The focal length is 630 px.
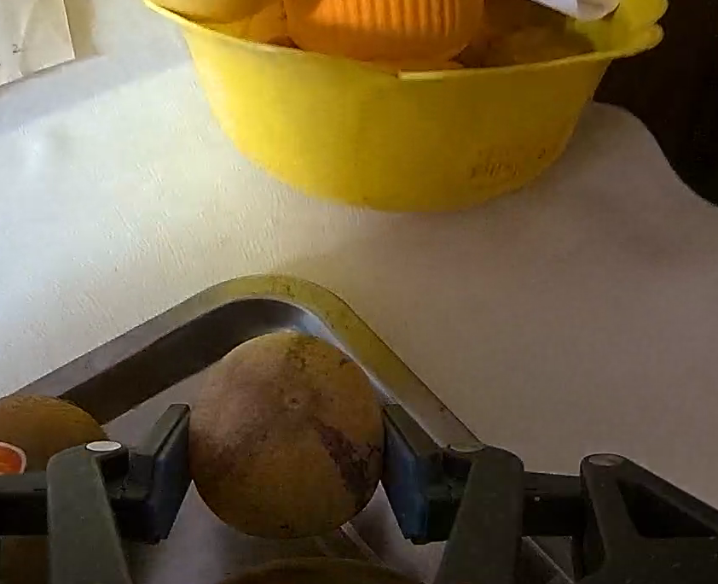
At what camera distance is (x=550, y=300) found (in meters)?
0.238

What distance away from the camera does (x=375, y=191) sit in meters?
0.233

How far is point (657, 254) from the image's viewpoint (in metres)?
0.253

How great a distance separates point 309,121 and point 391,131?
0.027m

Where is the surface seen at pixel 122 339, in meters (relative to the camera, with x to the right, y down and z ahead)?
(-0.081, 0.017, 0.209)

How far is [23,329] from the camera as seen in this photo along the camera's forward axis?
8.77 inches

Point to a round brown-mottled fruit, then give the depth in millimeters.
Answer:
(286, 435), 116 millimeters

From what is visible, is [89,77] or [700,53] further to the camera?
[700,53]

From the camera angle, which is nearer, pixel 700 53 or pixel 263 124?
pixel 263 124

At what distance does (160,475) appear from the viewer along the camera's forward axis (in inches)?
3.94

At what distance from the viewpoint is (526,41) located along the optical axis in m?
0.243

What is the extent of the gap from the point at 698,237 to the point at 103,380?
0.253 meters

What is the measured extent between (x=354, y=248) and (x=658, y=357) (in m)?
0.127

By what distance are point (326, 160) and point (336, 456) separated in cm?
13.1

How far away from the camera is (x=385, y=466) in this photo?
0.123m

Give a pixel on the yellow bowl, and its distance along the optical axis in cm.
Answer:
(399, 141), 20.2 cm

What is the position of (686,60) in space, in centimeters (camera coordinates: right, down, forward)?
(22.5, -15.1, 36.9)

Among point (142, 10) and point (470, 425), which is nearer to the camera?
point (470, 425)

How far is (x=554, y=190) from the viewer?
274 mm
